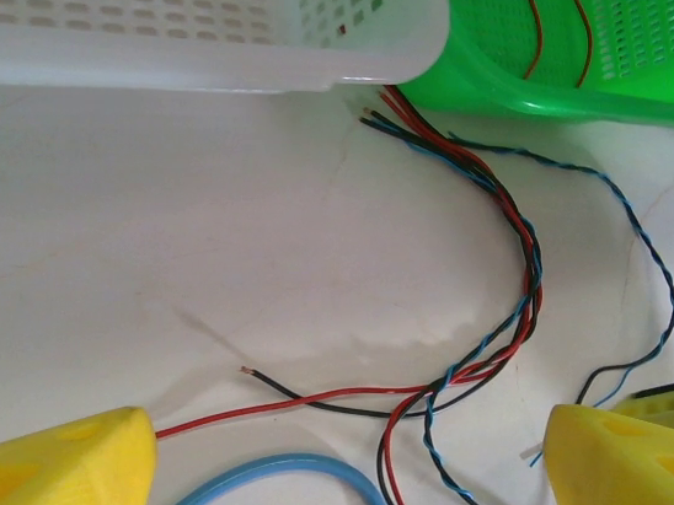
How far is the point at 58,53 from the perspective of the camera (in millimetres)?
144

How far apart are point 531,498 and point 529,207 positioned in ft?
0.676

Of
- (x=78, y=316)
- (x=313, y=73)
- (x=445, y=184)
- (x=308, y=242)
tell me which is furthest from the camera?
(x=445, y=184)

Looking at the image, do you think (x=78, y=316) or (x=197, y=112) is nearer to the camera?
(x=78, y=316)

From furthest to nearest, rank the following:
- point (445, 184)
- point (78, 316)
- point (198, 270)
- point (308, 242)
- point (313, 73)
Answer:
point (445, 184) > point (308, 242) > point (198, 270) > point (78, 316) > point (313, 73)

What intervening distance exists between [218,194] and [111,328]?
87 millimetres

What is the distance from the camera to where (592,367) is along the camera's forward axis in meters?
0.367

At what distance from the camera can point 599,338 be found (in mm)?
375

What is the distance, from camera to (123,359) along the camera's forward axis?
0.773 feet

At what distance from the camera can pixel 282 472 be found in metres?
0.260

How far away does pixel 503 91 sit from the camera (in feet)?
0.766

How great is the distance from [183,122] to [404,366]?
0.631 feet

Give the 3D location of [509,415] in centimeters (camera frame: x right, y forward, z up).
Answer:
(11.9, 32.9, -11.2)

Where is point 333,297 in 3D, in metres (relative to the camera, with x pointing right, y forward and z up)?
(-0.002, 0.286, -0.027)

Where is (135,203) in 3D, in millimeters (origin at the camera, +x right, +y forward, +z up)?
(-103, 247, 25)

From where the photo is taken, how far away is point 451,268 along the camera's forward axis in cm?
32.4

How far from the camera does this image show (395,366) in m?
0.297

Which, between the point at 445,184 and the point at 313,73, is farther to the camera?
the point at 445,184

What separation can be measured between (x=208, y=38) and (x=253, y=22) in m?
0.030

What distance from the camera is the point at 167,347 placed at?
24.5cm

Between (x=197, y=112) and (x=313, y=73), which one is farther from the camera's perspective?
(x=197, y=112)

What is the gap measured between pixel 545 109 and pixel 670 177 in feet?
0.928

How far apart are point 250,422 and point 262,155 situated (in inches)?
5.81
